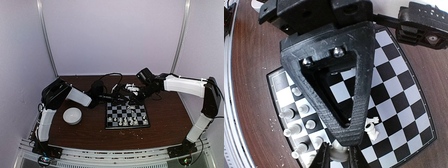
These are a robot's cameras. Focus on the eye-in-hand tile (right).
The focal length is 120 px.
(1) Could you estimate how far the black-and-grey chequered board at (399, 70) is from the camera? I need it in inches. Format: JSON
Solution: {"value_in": 8.1}
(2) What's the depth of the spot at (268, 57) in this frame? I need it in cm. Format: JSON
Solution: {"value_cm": 24.3}
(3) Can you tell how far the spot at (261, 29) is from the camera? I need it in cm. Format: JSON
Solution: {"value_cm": 26.2}
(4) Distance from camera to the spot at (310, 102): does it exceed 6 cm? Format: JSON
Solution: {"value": true}
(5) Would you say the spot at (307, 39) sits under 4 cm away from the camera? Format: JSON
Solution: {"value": false}
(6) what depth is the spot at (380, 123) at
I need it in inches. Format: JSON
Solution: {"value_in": 7.5}
